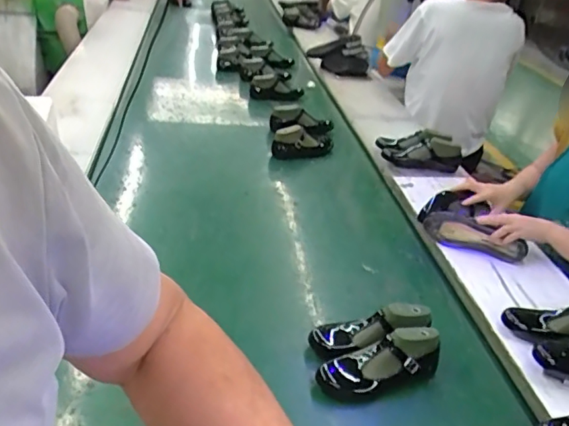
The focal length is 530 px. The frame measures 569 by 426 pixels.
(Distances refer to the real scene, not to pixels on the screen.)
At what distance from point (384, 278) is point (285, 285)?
0.225 m

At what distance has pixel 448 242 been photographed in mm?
1233

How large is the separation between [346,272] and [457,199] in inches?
14.33

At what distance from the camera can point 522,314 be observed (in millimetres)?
994

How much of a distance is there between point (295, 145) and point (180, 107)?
1.759 ft

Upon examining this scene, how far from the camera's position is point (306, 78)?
2.885 metres

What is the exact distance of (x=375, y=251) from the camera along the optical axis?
1.329 metres

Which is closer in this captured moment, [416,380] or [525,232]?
[416,380]

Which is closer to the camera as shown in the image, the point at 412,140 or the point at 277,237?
the point at 277,237

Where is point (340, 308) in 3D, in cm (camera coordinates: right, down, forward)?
(12.2, 20.8, 115.0)

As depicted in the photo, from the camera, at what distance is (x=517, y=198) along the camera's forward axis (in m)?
1.430

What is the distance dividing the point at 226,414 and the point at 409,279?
3.038 ft

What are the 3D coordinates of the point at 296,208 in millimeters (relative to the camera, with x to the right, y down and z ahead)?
(34, -15, 1528)

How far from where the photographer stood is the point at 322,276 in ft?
4.112

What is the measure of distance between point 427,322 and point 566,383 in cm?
23.9

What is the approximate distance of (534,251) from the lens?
1.228m

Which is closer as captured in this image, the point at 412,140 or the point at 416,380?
the point at 416,380

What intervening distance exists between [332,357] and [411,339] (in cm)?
14.1

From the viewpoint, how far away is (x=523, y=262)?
3.990ft

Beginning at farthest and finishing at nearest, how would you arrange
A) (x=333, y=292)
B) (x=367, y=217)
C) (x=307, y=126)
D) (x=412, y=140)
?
(x=307, y=126), (x=412, y=140), (x=367, y=217), (x=333, y=292)

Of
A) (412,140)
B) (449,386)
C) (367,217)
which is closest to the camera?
(449,386)

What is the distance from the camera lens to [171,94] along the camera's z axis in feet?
7.041

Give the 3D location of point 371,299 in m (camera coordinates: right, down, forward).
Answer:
(0.186, 0.187, 1.136)
